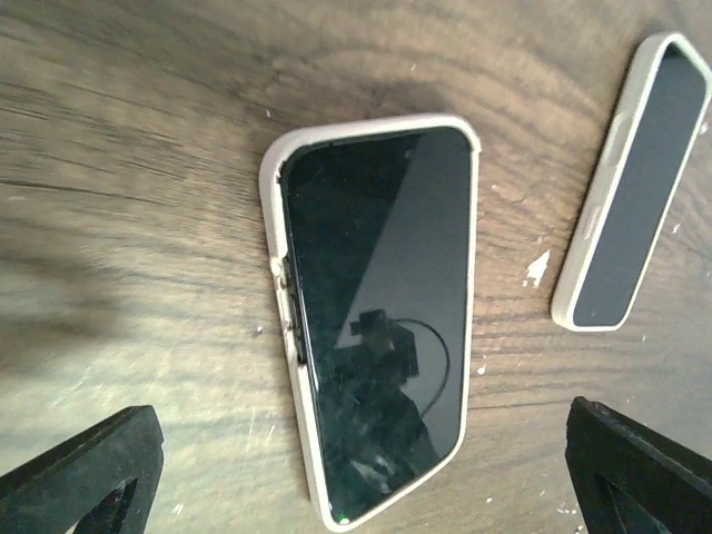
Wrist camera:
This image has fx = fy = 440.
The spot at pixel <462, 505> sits 24.4 centimeters from the camera.
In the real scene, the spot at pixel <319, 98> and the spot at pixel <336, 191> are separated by 2.8 centimeters, point to point.
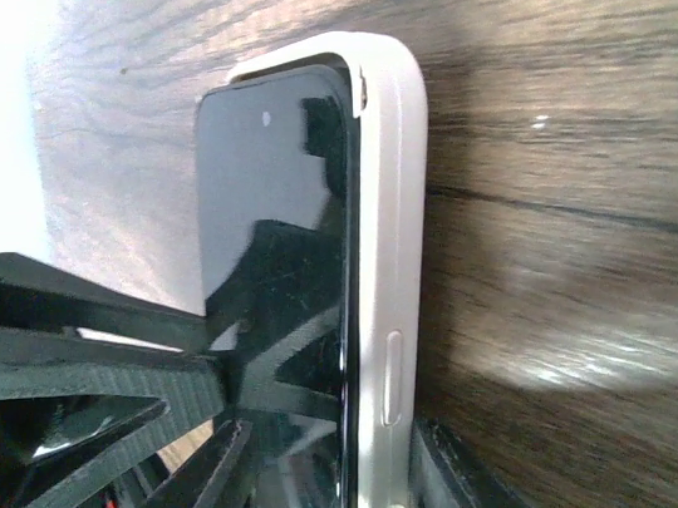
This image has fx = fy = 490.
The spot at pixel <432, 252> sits 9.5 centimeters from the camera.
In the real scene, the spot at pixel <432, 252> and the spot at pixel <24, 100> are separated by 62.1 centimeters, point to point.
